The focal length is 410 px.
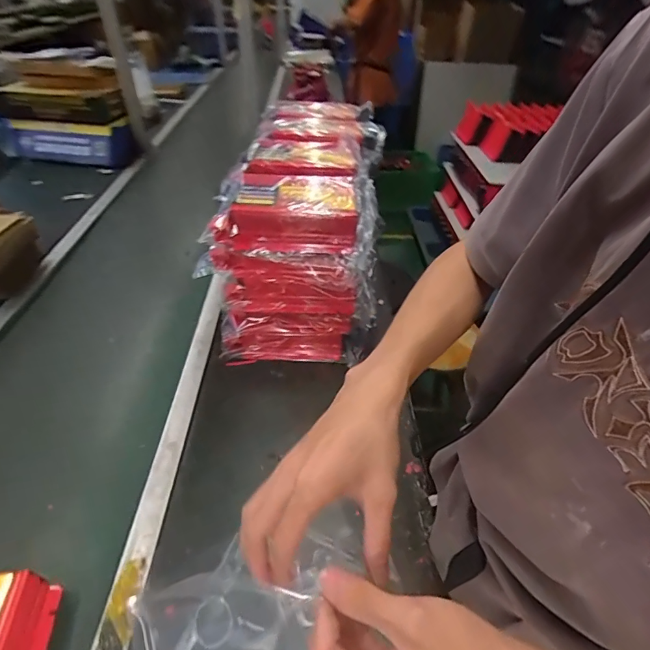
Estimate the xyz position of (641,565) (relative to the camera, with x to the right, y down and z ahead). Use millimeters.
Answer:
(183, 139, 238)

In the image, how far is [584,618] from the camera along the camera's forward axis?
0.899ft

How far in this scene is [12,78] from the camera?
1.320 metres

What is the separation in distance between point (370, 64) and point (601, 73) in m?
2.442

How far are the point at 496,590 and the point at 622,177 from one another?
1.233ft

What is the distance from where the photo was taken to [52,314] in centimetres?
100.7

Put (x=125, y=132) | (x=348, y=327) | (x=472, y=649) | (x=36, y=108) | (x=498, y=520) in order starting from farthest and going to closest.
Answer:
(x=125, y=132) → (x=36, y=108) → (x=348, y=327) → (x=498, y=520) → (x=472, y=649)

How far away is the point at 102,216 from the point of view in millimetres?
1418

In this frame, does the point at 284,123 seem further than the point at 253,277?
Yes

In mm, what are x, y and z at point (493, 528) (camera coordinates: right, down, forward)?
(146, 175, 355)

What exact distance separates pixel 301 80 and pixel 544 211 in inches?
86.25

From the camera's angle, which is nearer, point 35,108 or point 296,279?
point 296,279

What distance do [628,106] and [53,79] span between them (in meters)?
1.683

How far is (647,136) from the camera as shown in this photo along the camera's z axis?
22.4 centimetres

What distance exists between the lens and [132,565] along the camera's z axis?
54.0 centimetres

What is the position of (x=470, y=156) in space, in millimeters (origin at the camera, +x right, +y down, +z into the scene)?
(739, -851, 2083)

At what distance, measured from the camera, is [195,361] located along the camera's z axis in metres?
0.836

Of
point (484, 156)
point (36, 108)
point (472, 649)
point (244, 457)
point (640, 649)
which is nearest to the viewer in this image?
point (472, 649)

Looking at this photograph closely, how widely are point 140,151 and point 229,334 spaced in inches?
50.37

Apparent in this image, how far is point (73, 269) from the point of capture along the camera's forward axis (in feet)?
3.580

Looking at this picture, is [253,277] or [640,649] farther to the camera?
[253,277]

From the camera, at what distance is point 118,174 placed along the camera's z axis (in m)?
1.439

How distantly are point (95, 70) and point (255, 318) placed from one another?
1147 millimetres
